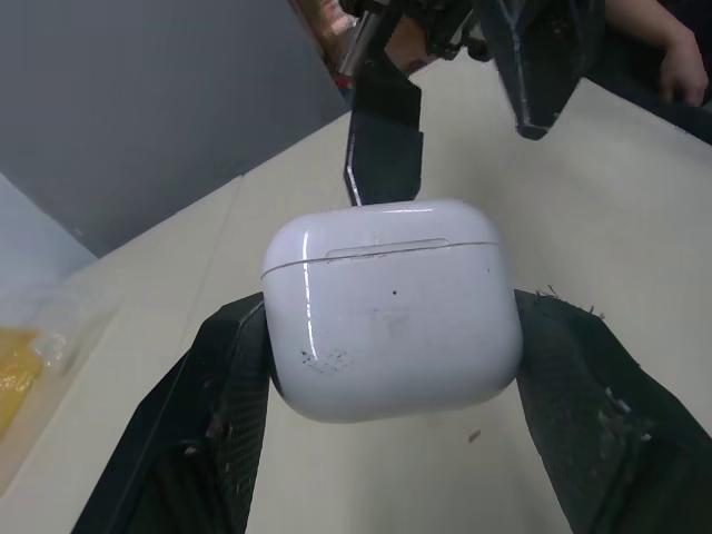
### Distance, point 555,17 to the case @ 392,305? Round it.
About 0.07 m apart.

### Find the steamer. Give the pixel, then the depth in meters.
I don't see any steamer in this image.

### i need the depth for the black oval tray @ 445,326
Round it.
I don't see any black oval tray in this image.

